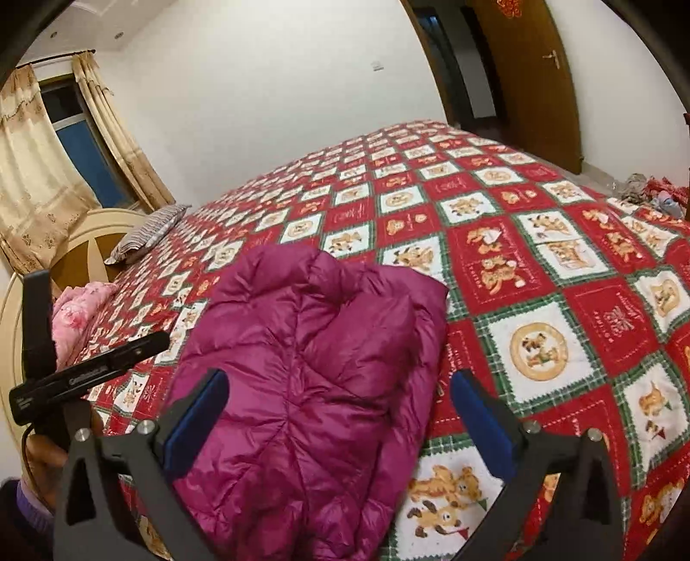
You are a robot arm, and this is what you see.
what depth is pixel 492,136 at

92.8 in

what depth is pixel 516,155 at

16.1 in

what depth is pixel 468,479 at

4.7 in

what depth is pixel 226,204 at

41.6 in

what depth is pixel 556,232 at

8.9 in

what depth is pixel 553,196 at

10.7 in

